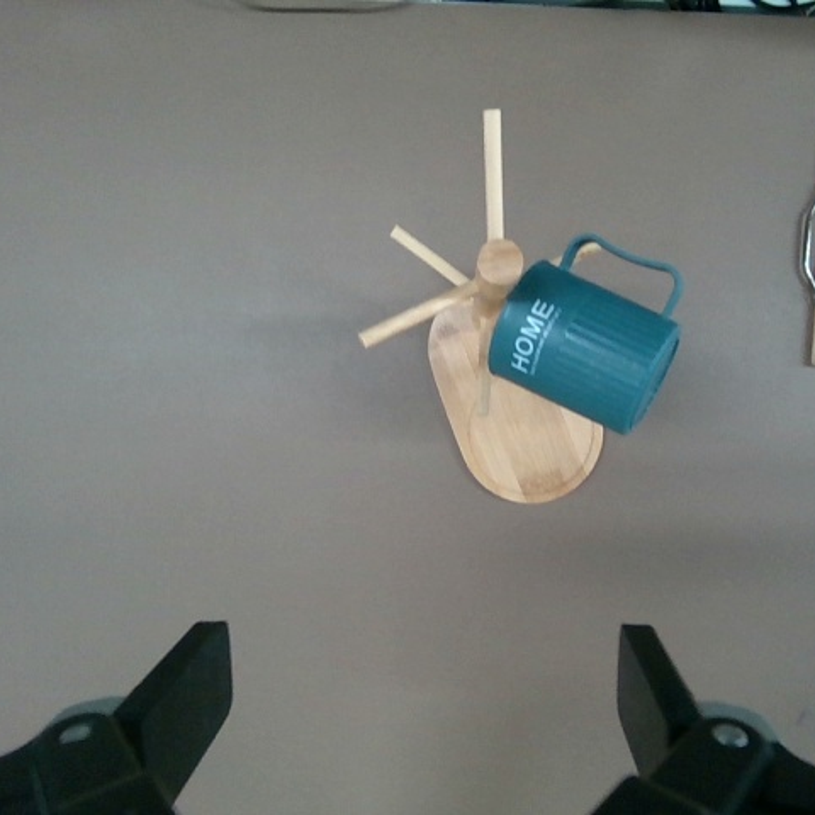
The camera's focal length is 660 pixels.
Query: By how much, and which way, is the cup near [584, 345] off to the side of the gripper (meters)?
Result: It comes to 0.079 m right.
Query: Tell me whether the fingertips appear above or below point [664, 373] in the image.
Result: In the image, the fingertips are below point [664, 373].
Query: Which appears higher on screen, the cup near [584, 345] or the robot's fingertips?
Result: The cup near [584, 345] is higher in the photo.
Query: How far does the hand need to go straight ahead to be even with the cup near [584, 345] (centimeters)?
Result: The cup near [584, 345]: 22.6 cm.
